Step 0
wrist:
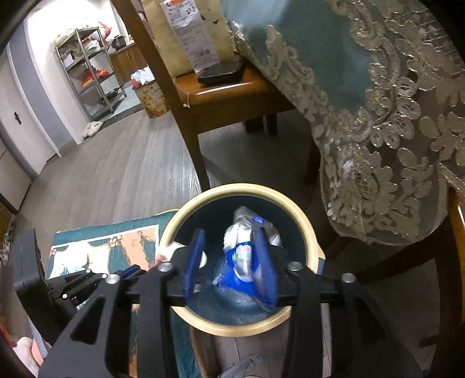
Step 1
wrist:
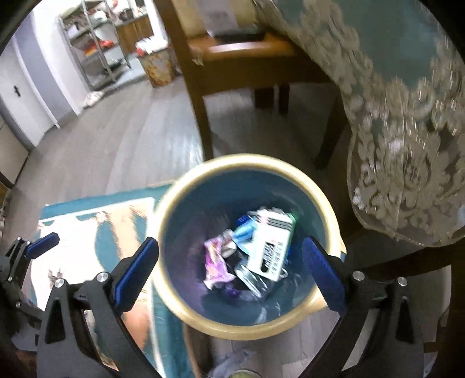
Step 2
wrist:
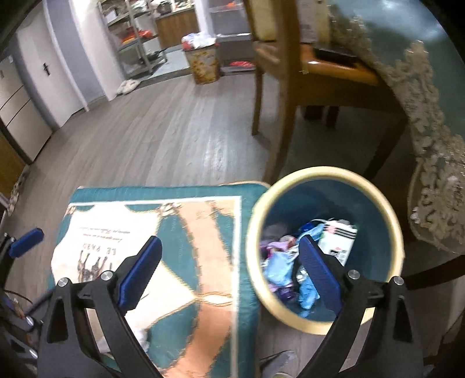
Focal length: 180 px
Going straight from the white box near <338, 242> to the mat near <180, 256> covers 12.1 in.
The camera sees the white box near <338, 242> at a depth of 12.2 in.
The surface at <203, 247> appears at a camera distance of 10.4 in.
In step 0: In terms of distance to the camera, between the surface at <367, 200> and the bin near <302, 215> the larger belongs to the bin near <302, 215>.
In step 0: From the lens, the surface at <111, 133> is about 50.3 in away.
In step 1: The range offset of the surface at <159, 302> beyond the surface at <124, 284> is 5.6 in.
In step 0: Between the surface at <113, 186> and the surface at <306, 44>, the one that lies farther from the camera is the surface at <113, 186>.
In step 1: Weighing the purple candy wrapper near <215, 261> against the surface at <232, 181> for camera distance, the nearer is the surface at <232, 181>.
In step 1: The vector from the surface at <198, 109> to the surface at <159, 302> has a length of 13.0 in.
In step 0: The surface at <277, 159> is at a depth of 28.7 in.
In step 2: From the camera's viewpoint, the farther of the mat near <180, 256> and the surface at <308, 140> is the surface at <308, 140>.
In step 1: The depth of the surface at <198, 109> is 11.9 in.
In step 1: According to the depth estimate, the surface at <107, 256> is 9.9 in from the camera.
